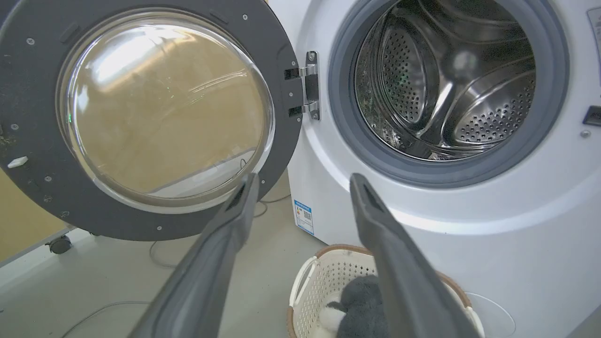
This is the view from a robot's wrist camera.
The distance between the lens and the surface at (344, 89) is 46.8 cm.
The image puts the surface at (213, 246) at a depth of 7.3 cm.
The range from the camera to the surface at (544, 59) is 24.6 cm.
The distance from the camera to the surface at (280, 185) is 104.8 cm.
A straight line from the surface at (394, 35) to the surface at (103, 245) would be 121.1 cm long.
